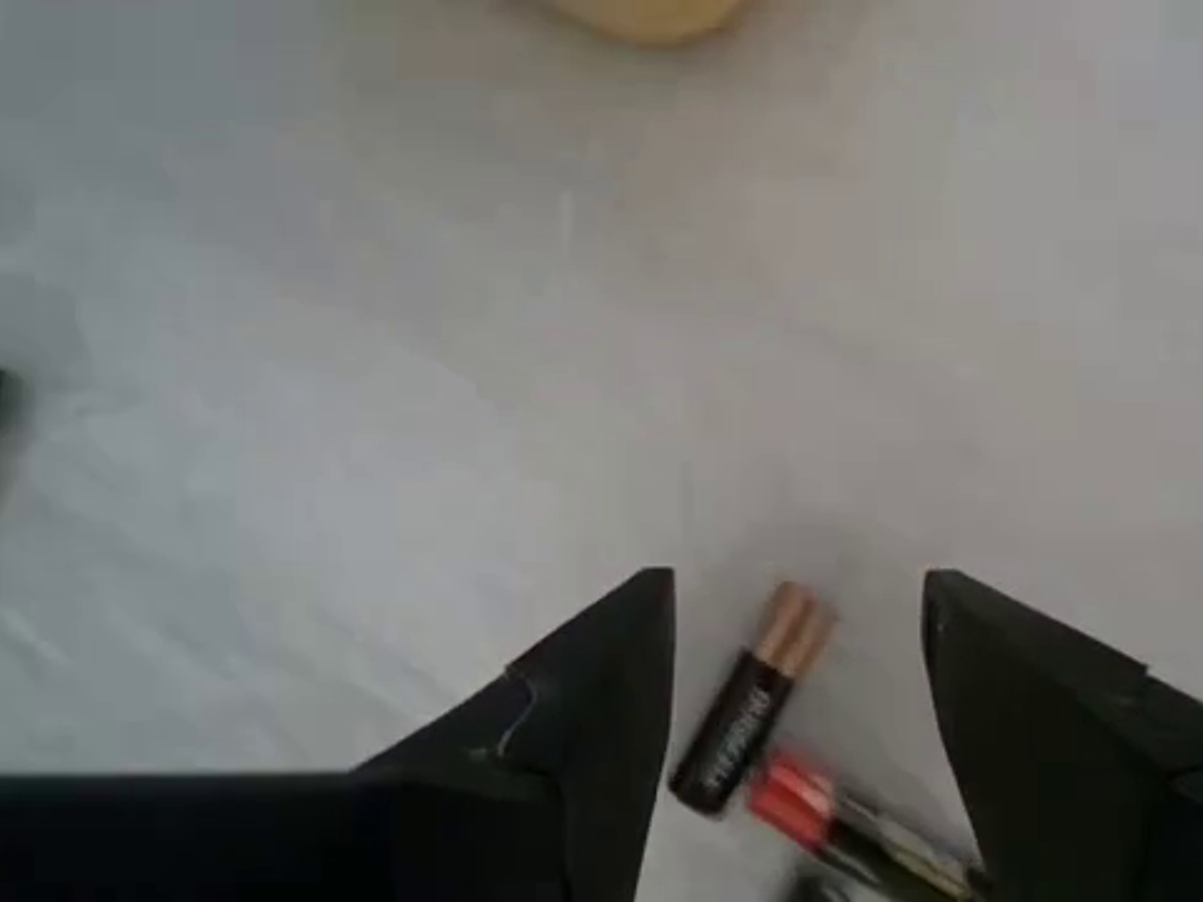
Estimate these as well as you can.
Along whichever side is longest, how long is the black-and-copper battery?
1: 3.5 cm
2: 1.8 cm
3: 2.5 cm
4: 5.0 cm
4
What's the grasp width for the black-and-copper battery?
1.3 cm.
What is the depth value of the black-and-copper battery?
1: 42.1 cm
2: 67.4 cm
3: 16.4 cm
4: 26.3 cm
3
